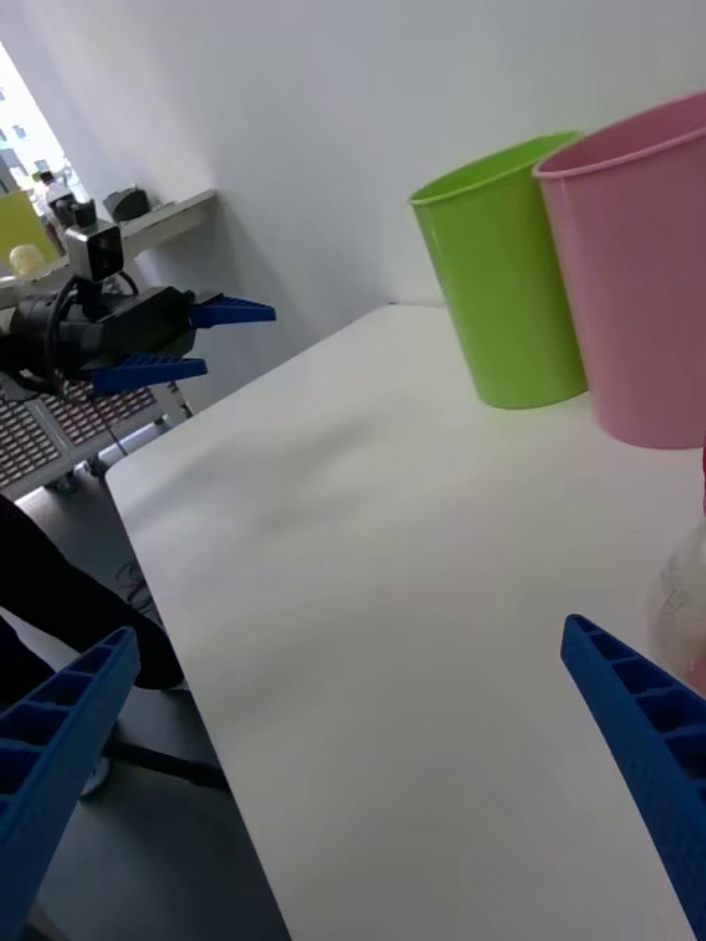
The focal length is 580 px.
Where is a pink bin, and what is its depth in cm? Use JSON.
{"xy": [628, 224], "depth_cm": 37.2}
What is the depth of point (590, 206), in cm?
37.9
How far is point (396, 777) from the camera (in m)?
0.32
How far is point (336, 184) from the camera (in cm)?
102.5
